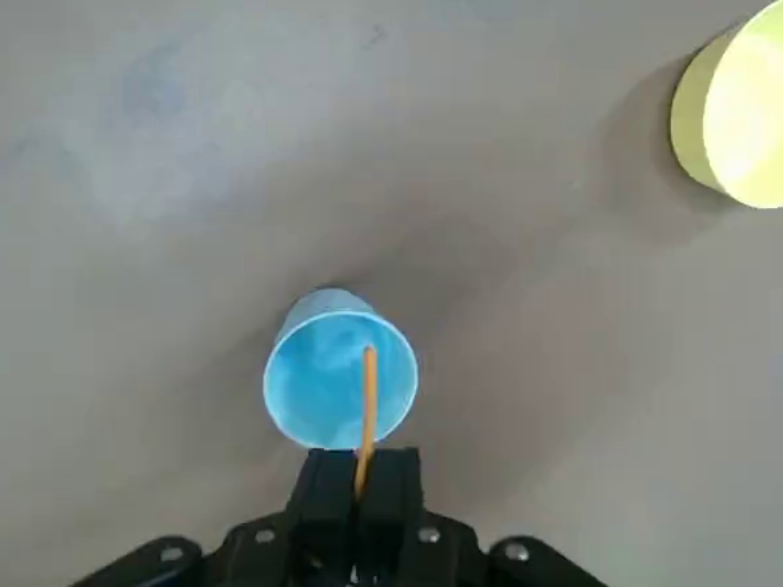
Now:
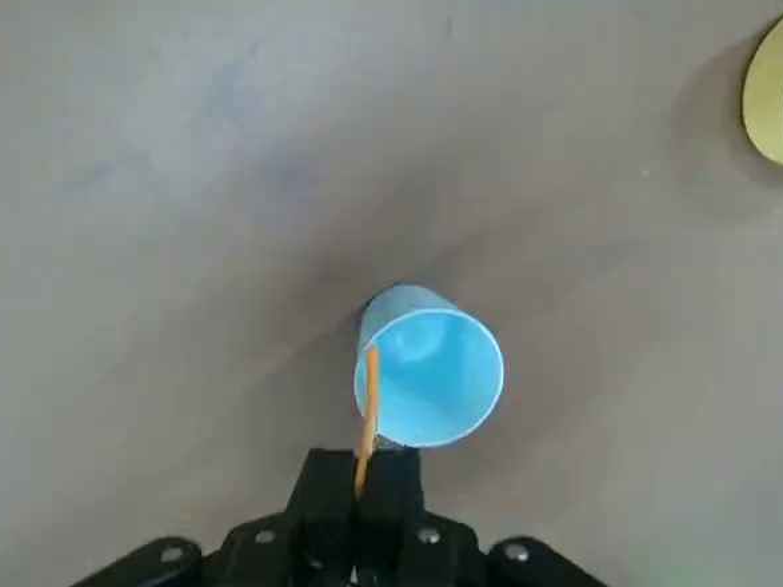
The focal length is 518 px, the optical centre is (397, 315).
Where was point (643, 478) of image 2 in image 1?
[578, 499]
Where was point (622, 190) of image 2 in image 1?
[553, 204]
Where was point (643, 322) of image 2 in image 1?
[576, 339]
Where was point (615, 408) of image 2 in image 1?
[548, 426]
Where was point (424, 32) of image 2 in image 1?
[352, 37]
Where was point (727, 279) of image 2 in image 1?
[660, 300]
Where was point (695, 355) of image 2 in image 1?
[629, 375]
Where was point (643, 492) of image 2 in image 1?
[578, 515]
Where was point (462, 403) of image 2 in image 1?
[375, 411]
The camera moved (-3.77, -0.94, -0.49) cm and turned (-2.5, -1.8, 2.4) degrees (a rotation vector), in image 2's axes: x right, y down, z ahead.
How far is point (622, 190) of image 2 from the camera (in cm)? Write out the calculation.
Match in image 1: (553, 204)
Lens distortion: small
With the camera's turn undone = (553, 204) rotated by (2.5, 1.8, -2.4) degrees = (567, 172)
Disparity in x = 567 - 622 = -55 px
Pixels from centre = 567 - 397 = 170 px
Depth = (focal length * move right - pixels from centre * move ahead) / disparity = (518 * (-3.77) - 170 * (-0.49)) / (-55) = (-1952.86 - (-83.3)) / (-55) = -1869.56 / (-55) = 34.0 cm
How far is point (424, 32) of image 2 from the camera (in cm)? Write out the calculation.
Match in image 1: (352, 37)
Lens distortion: small
With the camera's turn undone = (352, 37) rotated by (2.5, 1.8, -2.4) degrees = (355, 10)
Disparity in x = 355 - 424 = -69 px
Pixels from centre = 355 - 397 = -42 px
Depth = (focal length * move right - pixels from centre * move ahead) / disparity = (518 * (-3.77) - (-42) * (-0.49)) / (-69) = (-1952.86 - 20.58) / (-69) = -1973.44 / (-69) = 28.6 cm
